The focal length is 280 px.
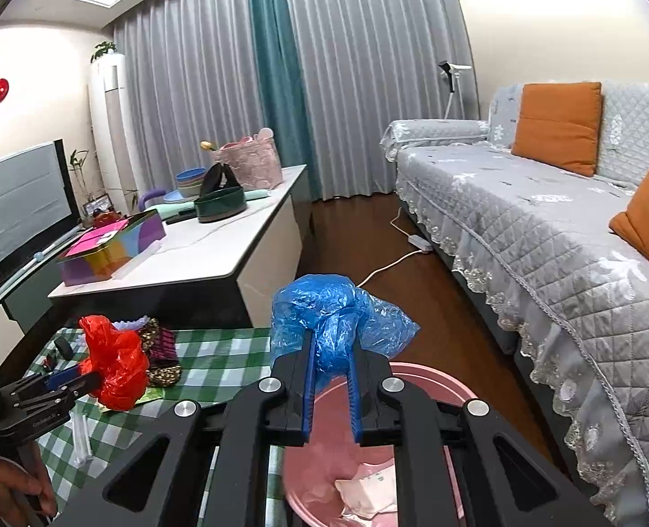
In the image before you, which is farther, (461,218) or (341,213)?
(341,213)

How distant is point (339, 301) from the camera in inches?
4.61

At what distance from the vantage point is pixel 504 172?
2.264 feet

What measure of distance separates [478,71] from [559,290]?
6.950 feet

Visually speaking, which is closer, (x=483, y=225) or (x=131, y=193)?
(x=483, y=225)

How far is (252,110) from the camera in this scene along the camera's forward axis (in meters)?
1.849

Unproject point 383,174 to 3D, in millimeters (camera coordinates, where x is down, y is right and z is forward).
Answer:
(-714, 466, 2093)

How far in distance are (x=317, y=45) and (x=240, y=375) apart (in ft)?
7.266

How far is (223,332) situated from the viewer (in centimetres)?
41.0

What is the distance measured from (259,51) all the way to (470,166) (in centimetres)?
179.1

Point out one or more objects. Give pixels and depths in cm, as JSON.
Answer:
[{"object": "grey sofa", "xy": [556, 250], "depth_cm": 33.5}, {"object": "blue plastic bag", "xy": [331, 308], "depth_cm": 11.6}, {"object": "pink bin", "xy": [425, 376], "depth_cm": 32.8}]

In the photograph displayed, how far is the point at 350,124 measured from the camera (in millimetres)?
1917

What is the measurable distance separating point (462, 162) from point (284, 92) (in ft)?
4.782

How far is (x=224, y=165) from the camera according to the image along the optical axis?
0.762 meters

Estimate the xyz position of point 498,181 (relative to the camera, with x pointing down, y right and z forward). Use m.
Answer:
(-0.220, 0.462, 0.606)

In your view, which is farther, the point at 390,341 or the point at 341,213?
the point at 341,213

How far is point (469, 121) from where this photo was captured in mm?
1427

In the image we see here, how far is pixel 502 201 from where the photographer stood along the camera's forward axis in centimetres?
50.1
